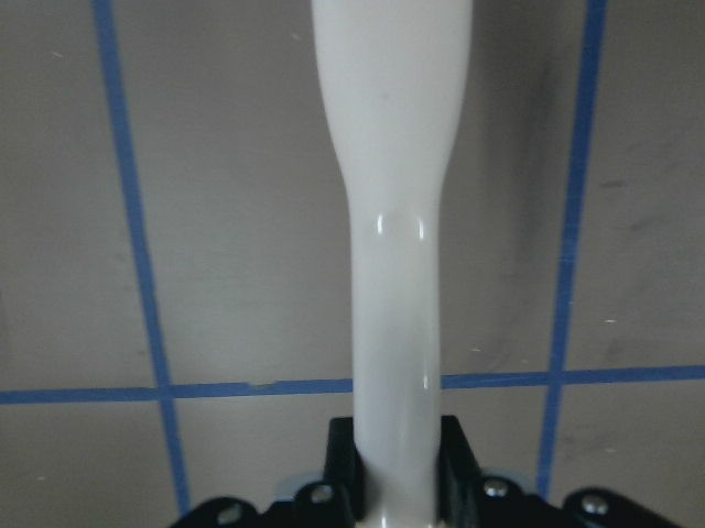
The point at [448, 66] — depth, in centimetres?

Somewhere near 12.4 cm.

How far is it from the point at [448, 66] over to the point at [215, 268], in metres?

I'd say 0.207 m.

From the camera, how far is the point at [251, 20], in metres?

Estimated at 0.252 m.

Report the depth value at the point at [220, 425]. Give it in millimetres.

About 332 mm from the camera.

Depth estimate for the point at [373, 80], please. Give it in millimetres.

The depth is 122 mm.

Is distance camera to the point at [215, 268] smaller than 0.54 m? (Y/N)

Y

